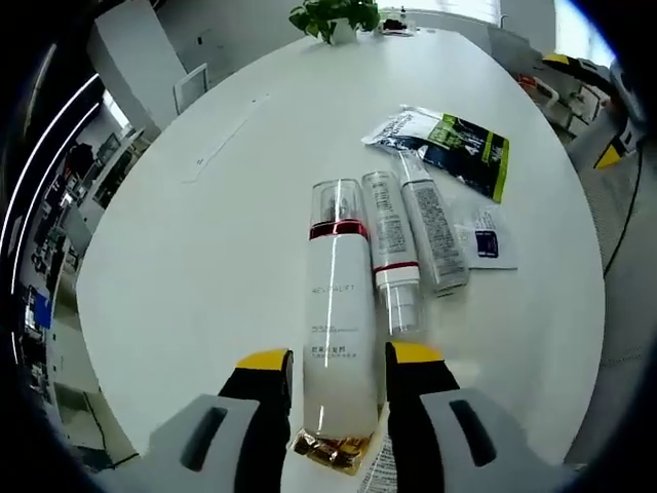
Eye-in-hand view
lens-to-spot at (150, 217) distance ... 10.8 inches.
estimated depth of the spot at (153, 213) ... 10.9 inches.
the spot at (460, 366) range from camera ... 4.3 inches.
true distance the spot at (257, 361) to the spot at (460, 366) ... 4.9 inches.
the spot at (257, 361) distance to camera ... 3.3 inches.
